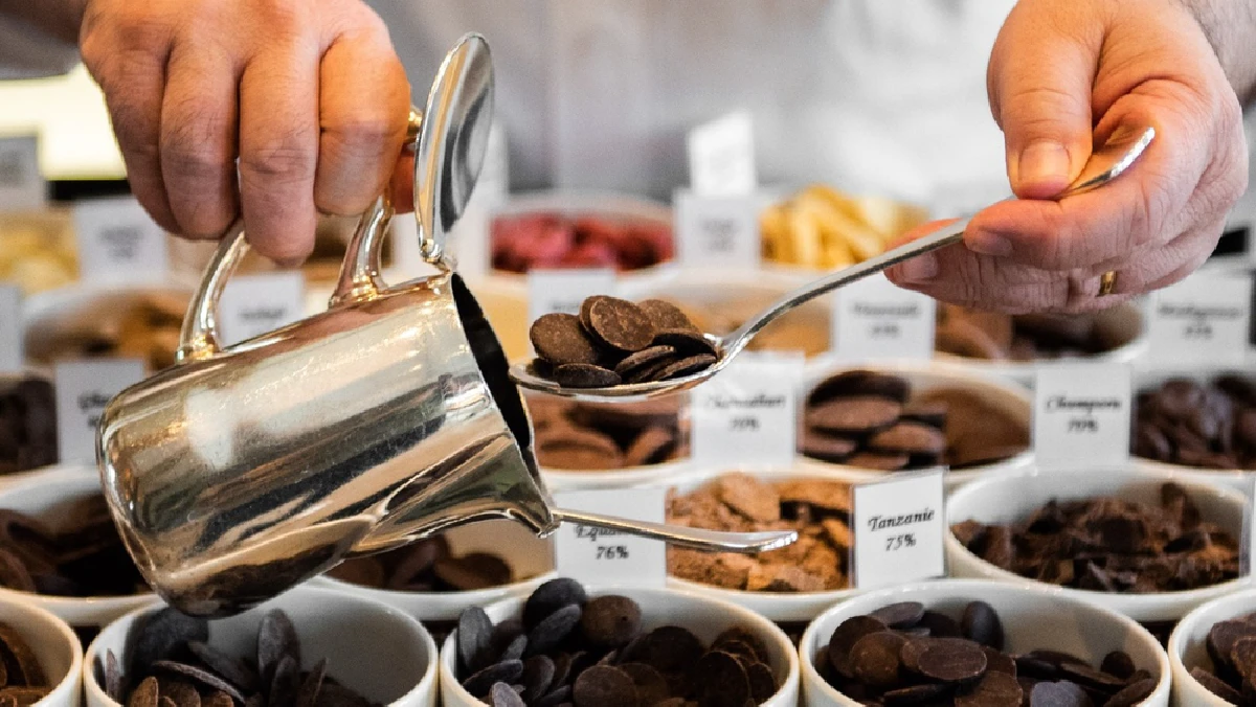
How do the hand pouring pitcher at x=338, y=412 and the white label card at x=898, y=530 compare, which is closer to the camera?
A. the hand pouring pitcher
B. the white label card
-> A
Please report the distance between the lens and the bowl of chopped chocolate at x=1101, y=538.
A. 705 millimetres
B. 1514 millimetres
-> A
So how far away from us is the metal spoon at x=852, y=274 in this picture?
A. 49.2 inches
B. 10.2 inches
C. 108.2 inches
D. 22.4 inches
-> D
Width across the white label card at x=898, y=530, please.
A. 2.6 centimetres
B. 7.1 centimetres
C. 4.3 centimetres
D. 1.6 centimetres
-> C
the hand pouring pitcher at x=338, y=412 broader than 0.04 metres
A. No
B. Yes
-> B
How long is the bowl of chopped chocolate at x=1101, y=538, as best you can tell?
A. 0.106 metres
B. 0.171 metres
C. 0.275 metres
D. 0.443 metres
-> A
